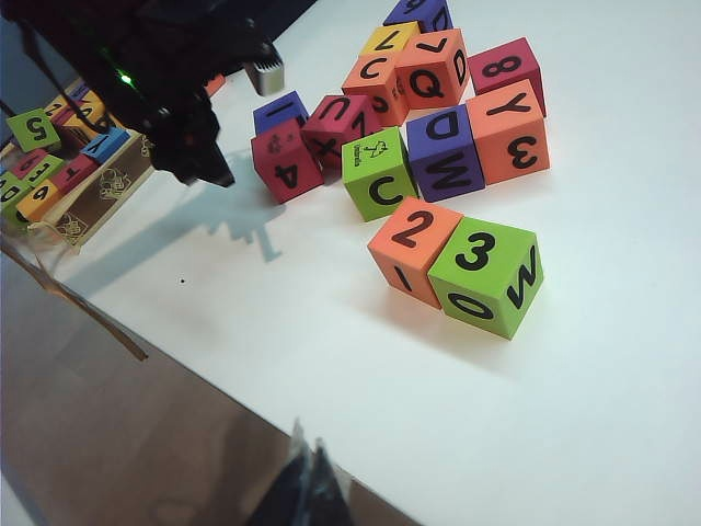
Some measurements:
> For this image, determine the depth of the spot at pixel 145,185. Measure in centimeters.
~62.8 centimeters
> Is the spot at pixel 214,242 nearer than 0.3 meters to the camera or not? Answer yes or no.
no
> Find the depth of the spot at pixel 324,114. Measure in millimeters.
~470 millimeters
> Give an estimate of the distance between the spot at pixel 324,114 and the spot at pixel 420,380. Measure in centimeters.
~27.0 centimeters
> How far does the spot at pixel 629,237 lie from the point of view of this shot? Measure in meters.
~0.329 meters
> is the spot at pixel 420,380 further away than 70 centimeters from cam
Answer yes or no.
no
